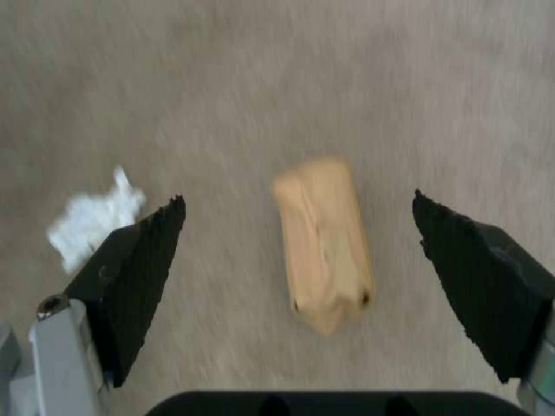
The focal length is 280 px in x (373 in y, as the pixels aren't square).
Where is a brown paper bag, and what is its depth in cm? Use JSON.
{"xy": [324, 236], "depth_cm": 30.3}
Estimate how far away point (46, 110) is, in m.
0.412
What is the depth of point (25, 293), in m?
0.357
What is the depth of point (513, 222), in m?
0.383
